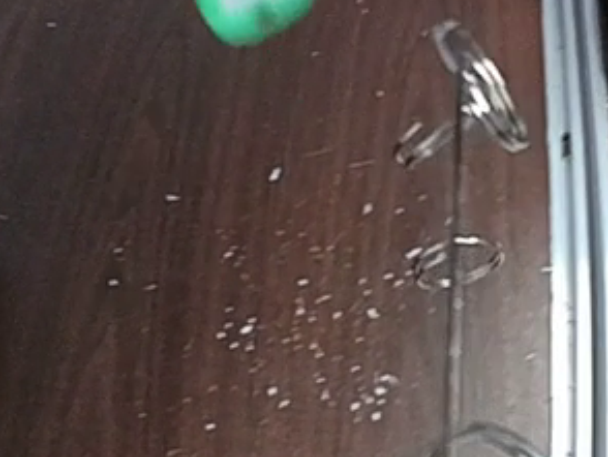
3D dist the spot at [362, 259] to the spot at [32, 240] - 21.9 cm
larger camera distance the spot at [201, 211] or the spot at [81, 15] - the spot at [81, 15]
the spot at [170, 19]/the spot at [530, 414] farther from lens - the spot at [170, 19]
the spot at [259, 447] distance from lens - 38.2 cm
